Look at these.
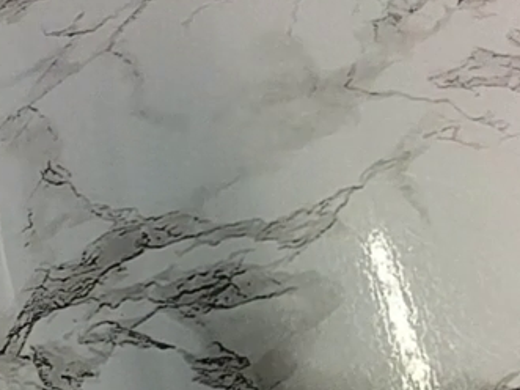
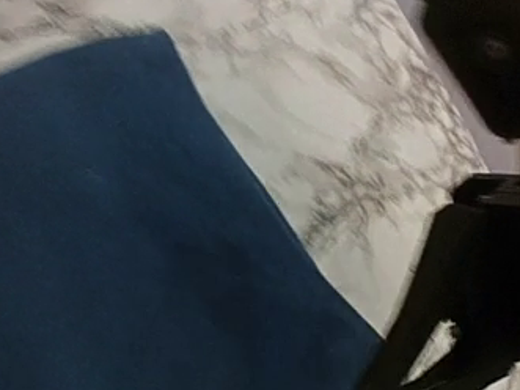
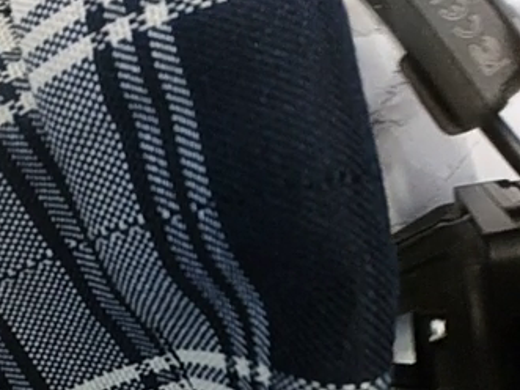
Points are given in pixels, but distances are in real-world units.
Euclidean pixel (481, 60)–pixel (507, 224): 3.9cm.
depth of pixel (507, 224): 11.5cm.
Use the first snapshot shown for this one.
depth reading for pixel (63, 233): 18.8cm.
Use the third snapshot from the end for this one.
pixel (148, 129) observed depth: 19.8cm.
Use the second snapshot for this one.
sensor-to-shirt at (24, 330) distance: 19.1cm.
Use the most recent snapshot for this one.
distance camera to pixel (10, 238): 13.4cm.
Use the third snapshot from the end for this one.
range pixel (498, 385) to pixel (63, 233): 16.0cm.
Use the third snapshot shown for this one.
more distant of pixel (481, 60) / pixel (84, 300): Pixel (84, 300).
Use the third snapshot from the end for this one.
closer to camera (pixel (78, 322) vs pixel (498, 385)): Pixel (498, 385).
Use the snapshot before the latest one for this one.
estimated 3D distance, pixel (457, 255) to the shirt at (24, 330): 16.3cm.
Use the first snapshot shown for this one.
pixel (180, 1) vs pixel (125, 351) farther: Pixel (180, 1).
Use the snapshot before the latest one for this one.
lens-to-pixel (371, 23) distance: 50.9cm.
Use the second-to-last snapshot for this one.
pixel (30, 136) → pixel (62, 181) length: 2.5cm.
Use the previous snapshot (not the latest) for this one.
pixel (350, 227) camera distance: 35.9cm.
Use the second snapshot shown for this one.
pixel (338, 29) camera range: 45.7cm.
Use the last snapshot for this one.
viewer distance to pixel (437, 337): 11.8cm.
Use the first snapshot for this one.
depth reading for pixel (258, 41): 20.5cm.
